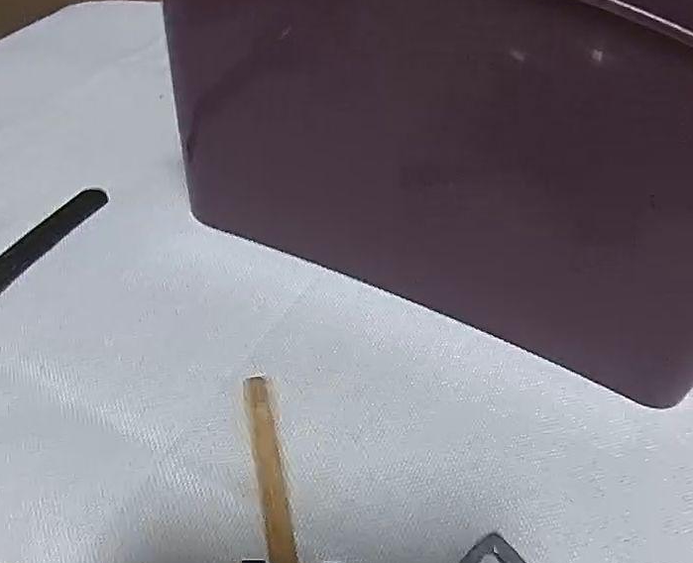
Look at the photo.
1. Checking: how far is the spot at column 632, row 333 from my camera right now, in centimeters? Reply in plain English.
The distance between the lens and the spot at column 632, row 333 is 15.5 cm.
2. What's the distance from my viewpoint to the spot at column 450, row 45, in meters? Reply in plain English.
The spot at column 450, row 45 is at a depth of 0.130 m.
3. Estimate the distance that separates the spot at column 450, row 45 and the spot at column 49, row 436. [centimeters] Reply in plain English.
From the spot at column 450, row 45 to the spot at column 49, row 436 it is 13.5 cm.
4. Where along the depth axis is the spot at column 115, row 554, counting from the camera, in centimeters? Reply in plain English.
From the lens, the spot at column 115, row 554 is about 11.8 cm away.
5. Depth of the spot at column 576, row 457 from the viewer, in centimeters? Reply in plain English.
The z-distance from the camera to the spot at column 576, row 457 is 15.1 cm.
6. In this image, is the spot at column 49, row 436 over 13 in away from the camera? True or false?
False.
